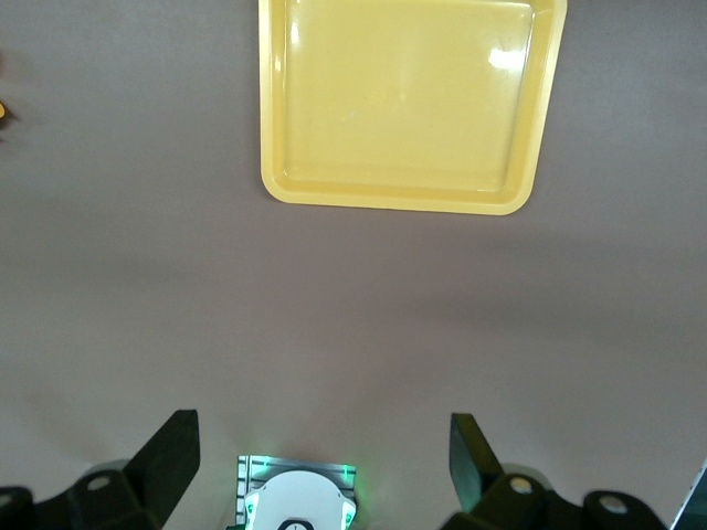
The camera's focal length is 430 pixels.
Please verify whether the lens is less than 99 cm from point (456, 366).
yes

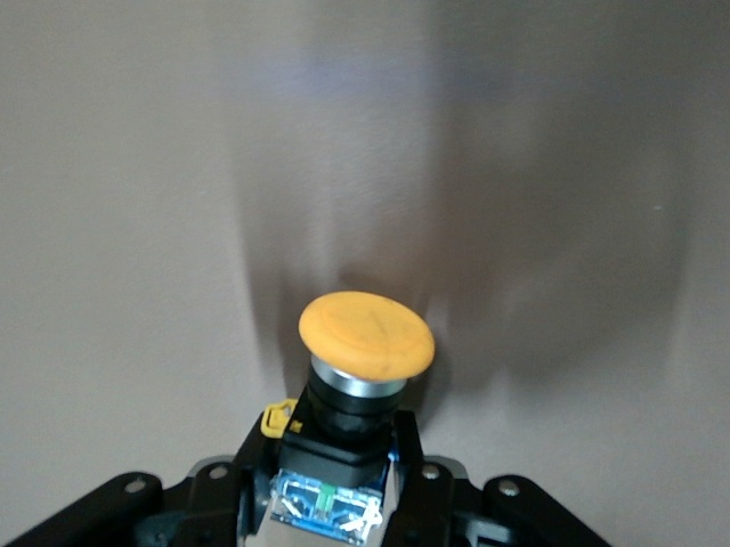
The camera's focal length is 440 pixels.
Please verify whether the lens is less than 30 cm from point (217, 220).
yes

